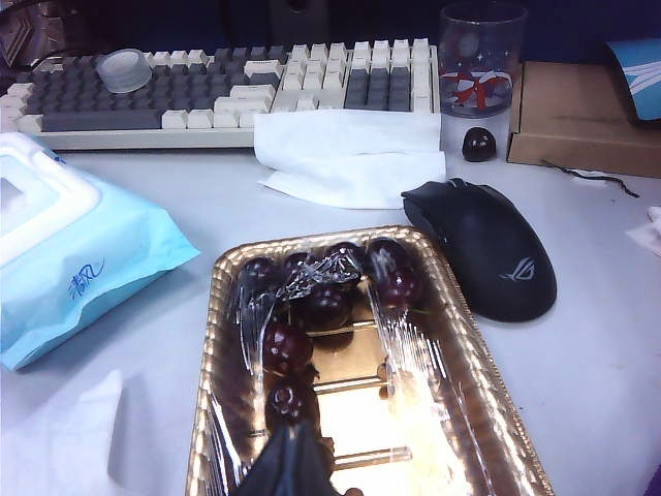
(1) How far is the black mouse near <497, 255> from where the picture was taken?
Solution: Approximately 26 cm.
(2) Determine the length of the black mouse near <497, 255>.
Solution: Best guess, 10 cm.
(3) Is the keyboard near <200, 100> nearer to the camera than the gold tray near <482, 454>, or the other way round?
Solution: Looks like the gold tray.
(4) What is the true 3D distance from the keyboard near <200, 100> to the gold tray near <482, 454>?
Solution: Roughly 37 cm.
